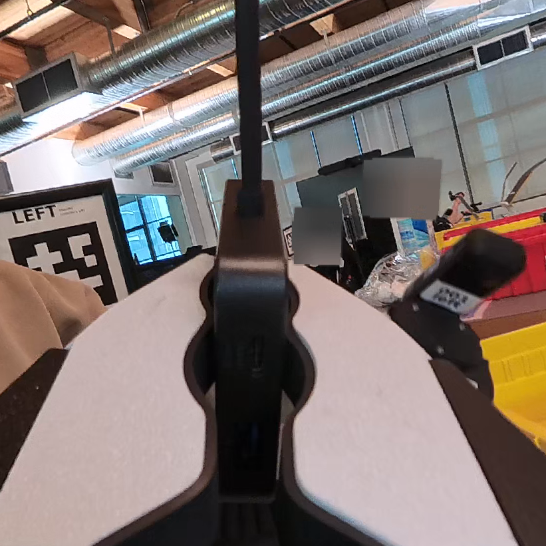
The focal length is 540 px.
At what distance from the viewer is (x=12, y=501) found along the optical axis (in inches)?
2.59

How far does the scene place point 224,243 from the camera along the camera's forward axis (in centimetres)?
10.1

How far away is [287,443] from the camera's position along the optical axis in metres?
0.077

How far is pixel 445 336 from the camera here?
0.413m

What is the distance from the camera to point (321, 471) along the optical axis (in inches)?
2.87

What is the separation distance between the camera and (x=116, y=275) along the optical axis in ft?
3.174
